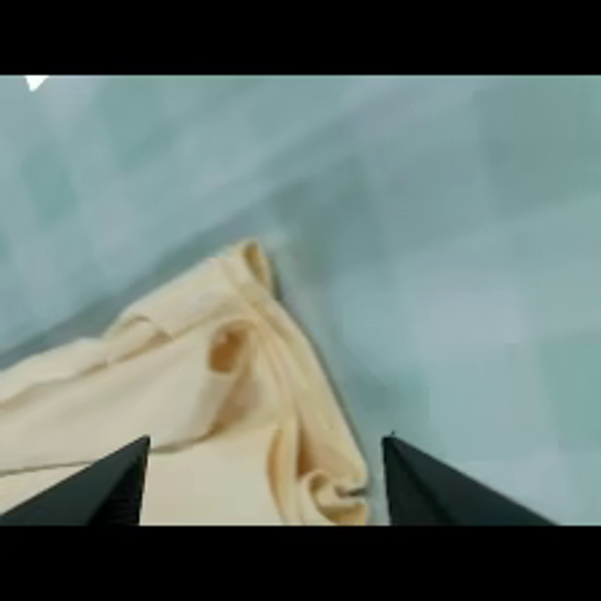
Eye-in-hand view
the point at <366, 275> or the point at <49, 309> in front: point at <366, 275>
foreground pick, the point at <119, 331> vs the point at <385, 154>: point at <385, 154>
farther from camera (the point at <323, 232> vs the point at <556, 275>): point at <323, 232>
